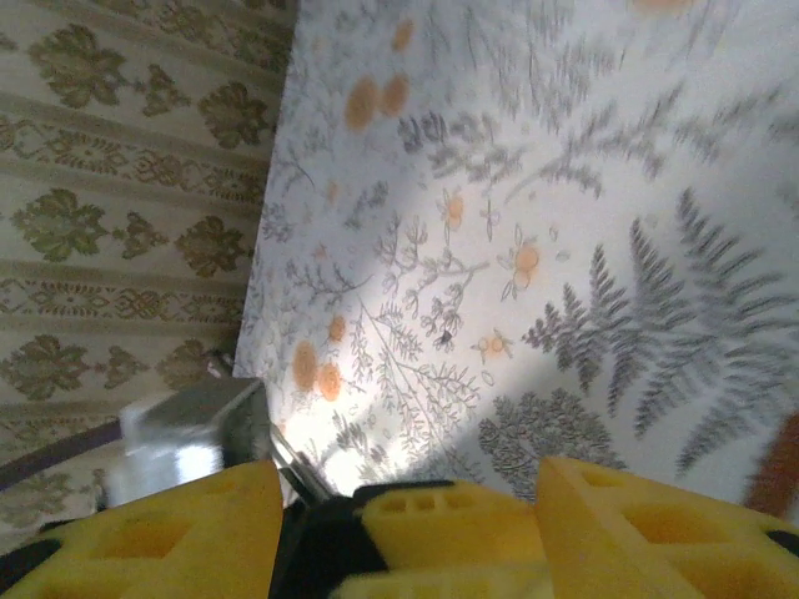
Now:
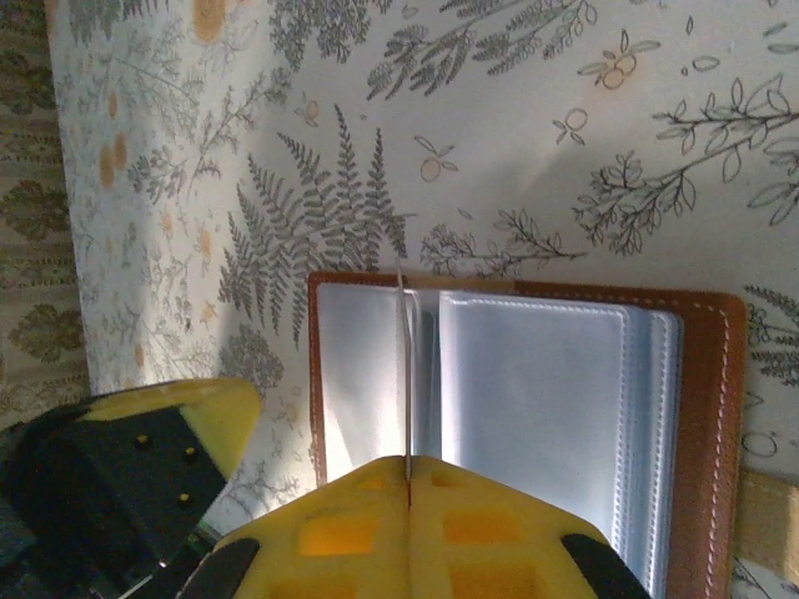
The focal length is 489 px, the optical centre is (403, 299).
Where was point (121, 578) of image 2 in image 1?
out of view
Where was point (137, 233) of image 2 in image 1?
[390, 199]
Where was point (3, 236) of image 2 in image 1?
[199, 135]
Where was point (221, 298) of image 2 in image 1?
[530, 341]
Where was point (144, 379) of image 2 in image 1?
[334, 358]
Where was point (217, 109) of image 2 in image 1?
[634, 107]
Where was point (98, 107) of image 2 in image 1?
[371, 32]
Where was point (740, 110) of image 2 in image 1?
out of view
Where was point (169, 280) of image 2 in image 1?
[429, 274]
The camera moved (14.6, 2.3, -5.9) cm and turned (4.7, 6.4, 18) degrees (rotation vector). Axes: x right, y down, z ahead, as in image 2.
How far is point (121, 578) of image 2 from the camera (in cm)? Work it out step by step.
In image 1: out of view, so can't triangulate
Depth ≈ 17.3 cm
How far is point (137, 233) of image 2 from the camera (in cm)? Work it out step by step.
In image 1: (390, 199)
Lens distortion: small
Corrected for the turn = (390, 199) rotated by (-4.7, -6.4, -18) degrees = (312, 256)
Parallax in x = 312 - 137 = 175 px
Pixels from centre = 312 - 403 = -91 px
Depth = (focal length * move right - pixels from centre * move ahead) / parallax = (489 * 14.6 - (-91) * (-5.9)) / 175 = (7139.4 - 536.9) / 175 = 6602.5 / 175 = 37.7 cm
